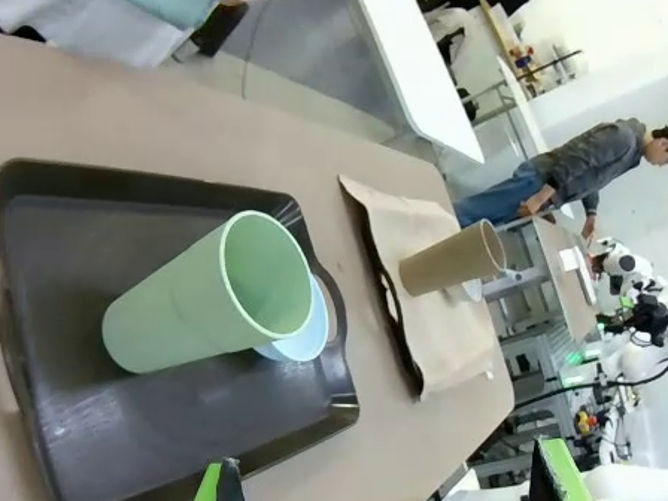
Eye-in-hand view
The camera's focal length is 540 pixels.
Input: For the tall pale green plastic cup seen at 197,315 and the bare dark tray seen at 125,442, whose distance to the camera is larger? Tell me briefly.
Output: Probably the bare dark tray.
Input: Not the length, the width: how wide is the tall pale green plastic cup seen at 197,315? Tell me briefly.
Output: Maybe 3 in.
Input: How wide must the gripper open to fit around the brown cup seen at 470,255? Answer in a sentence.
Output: I'd put it at 3 in.
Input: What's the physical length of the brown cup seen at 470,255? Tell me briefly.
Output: Maybe 7 in.
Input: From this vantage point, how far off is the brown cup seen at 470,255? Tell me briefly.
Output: Maybe 32 in.
